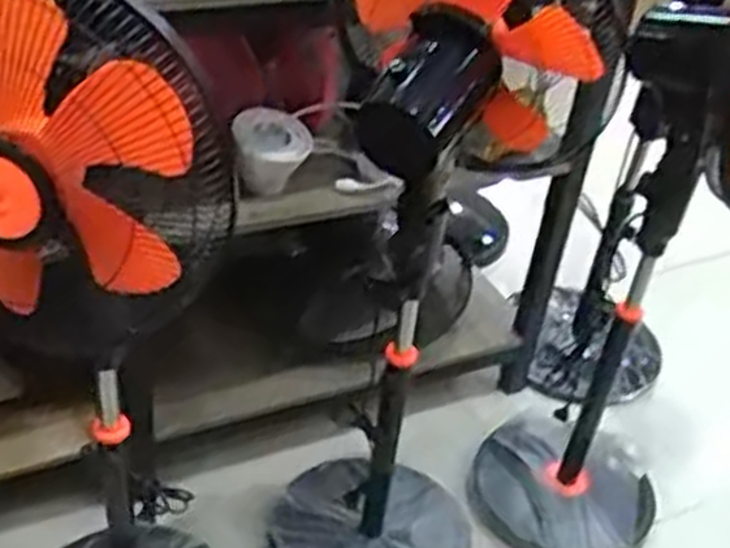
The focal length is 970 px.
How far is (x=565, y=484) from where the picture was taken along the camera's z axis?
1.75 m

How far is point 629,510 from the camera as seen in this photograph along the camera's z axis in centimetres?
168.1

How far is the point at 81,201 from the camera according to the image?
870 mm

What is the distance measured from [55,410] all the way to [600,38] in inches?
39.39

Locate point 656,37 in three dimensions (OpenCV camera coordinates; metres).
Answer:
(0.395, -0.318, 1.348)

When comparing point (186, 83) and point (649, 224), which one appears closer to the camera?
point (186, 83)

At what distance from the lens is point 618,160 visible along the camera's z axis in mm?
1990

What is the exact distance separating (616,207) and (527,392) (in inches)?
16.48

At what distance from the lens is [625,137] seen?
194.2 cm

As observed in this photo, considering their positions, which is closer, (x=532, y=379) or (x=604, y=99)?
(x=604, y=99)

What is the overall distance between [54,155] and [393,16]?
52.3 centimetres

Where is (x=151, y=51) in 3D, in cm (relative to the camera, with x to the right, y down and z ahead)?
(-17.1, -17.7, 79.4)

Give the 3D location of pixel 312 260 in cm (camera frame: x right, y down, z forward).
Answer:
(-10.6, -2.4, 198.0)

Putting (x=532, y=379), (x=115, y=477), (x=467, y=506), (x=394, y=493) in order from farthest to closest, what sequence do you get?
1. (x=532, y=379)
2. (x=467, y=506)
3. (x=394, y=493)
4. (x=115, y=477)

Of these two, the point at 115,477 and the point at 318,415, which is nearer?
the point at 115,477

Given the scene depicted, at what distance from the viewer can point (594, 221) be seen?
204.8 centimetres

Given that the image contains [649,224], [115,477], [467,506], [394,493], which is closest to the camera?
[115,477]

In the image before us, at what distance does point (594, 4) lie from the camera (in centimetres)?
112.9

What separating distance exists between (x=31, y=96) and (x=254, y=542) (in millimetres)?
978

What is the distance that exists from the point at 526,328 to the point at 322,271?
43.3cm

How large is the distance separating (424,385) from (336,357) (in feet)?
1.59

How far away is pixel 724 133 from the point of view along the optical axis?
4.088 ft

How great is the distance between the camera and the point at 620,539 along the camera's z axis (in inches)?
64.78
